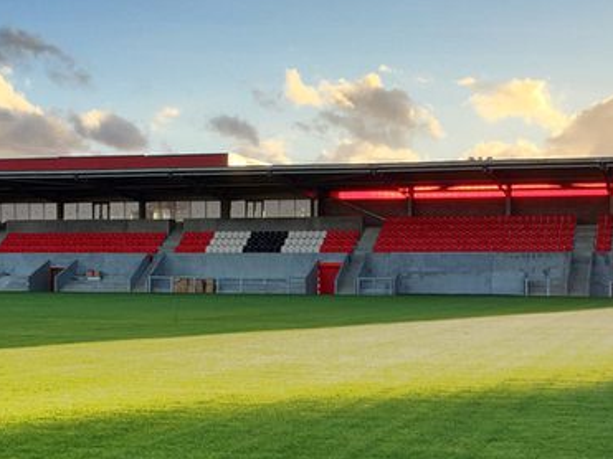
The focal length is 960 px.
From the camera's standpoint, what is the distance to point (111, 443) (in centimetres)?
746

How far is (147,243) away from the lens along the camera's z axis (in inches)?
2185

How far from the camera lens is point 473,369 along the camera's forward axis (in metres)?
12.7

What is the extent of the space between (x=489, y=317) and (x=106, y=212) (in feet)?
126

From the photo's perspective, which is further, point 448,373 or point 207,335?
point 207,335

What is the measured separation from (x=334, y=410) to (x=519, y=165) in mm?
39666

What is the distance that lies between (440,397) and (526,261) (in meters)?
38.1

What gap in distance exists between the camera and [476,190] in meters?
53.2

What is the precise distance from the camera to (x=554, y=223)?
5020 centimetres

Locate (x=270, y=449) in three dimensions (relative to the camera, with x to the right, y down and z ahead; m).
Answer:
(-0.27, 1.64, 7.19)

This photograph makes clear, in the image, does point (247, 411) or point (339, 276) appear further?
point (339, 276)

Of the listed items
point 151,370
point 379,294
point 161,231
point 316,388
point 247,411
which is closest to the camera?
point 247,411

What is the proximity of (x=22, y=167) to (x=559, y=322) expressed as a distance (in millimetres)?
48319

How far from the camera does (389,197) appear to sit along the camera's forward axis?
55.1 m

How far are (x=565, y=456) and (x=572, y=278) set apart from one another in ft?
135

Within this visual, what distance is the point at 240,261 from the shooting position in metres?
51.4

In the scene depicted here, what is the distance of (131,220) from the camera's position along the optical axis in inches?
2313

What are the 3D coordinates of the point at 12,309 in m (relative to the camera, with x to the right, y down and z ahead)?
(-9.18, 2.49, 30.30)

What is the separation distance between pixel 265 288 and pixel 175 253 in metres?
6.73

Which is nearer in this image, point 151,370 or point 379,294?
point 151,370

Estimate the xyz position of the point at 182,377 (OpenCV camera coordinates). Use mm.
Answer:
(-1510, 1805, 11811)

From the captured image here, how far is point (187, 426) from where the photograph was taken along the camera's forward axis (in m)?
8.19

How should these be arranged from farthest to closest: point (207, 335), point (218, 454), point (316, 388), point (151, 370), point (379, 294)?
point (379, 294) → point (207, 335) → point (151, 370) → point (316, 388) → point (218, 454)
